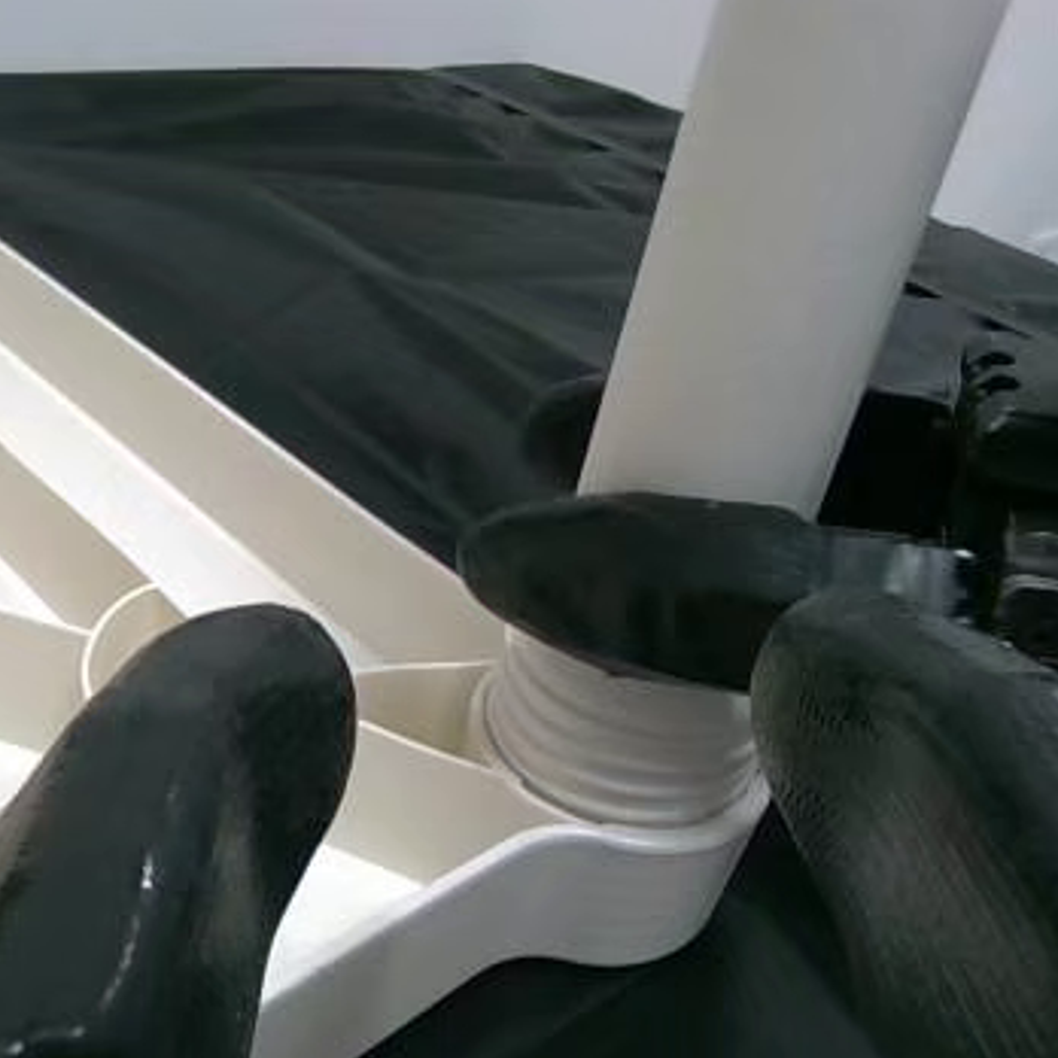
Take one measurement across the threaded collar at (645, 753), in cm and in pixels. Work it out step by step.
True size ~ 4.4 cm
Edge pixels: (476, 702), (746, 784)
Size in the image = sqrt((746 - 476)**2 + (784 - 702)**2) = 282 px
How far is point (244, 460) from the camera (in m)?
0.257
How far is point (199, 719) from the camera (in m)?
0.076
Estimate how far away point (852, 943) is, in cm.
8.6
